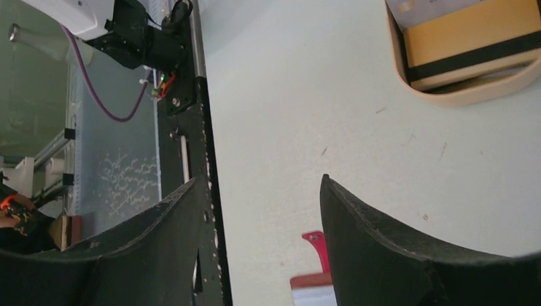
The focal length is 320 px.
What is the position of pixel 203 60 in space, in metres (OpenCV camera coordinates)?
(-0.108, -0.150, 0.505)

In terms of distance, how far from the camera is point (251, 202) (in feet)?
1.294

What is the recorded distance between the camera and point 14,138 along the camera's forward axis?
1.687 m

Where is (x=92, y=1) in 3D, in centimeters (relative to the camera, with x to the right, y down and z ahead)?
(-22.0, -18.7, 37.7)

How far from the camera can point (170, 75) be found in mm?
524

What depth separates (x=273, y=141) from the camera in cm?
38.3

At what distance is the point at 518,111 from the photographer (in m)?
0.235

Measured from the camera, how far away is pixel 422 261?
0.056 meters

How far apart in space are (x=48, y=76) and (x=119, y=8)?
1328 mm

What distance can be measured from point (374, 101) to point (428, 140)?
64mm

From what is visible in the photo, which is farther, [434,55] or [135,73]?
[135,73]

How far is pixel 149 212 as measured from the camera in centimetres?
9.8

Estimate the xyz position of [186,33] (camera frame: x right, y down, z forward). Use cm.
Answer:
(-14.1, -20.0, 51.8)

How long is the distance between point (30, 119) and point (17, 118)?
54 millimetres

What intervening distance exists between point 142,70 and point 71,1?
0.261m

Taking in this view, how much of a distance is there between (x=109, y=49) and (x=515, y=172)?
470 millimetres

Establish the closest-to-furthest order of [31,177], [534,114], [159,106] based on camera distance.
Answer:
[534,114], [159,106], [31,177]

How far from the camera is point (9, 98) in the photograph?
1.447 m

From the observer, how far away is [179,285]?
103mm

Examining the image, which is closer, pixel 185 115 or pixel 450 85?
pixel 450 85

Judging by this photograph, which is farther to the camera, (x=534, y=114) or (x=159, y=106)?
(x=159, y=106)

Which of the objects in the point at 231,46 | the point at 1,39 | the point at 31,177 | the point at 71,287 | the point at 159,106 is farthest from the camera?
the point at 1,39

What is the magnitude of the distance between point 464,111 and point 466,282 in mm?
254
